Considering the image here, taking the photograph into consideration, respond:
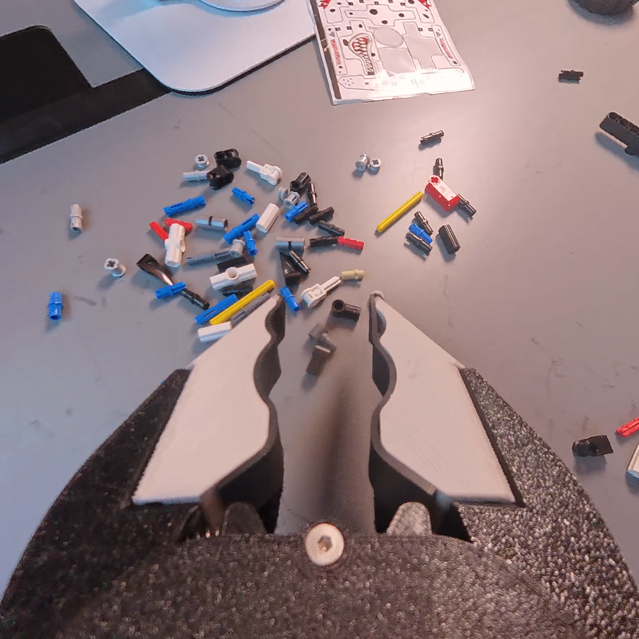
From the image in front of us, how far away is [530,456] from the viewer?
0.067 metres

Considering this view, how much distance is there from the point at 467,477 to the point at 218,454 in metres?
0.052

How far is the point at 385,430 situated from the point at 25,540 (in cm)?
16.7

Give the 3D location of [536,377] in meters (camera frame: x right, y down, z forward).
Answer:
(0.113, 0.031, 0.165)

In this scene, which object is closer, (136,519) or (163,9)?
(136,519)

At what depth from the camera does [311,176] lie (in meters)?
0.215

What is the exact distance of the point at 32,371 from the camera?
0.549 ft

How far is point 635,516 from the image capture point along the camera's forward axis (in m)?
0.139

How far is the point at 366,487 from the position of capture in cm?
14.6

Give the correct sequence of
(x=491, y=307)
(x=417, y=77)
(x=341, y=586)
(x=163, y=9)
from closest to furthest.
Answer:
(x=341, y=586), (x=491, y=307), (x=417, y=77), (x=163, y=9)

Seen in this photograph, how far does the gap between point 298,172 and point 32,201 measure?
15.8 cm

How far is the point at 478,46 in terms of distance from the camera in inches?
10.43

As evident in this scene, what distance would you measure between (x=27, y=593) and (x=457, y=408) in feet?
0.283

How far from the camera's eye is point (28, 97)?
0.239m

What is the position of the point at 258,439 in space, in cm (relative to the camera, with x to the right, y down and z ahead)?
(-1.3, 2.7, 7.3)

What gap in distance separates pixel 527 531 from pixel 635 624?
0.016 metres

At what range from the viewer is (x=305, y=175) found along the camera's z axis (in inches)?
8.09

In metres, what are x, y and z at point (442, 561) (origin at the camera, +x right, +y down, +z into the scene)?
(0.019, 0.037, 0.047)

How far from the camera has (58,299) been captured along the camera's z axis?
0.178 meters

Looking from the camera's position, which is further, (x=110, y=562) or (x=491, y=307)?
(x=491, y=307)

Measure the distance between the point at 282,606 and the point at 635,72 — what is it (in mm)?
400

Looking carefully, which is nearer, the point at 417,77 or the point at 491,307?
the point at 491,307

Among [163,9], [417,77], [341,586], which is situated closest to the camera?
[341,586]
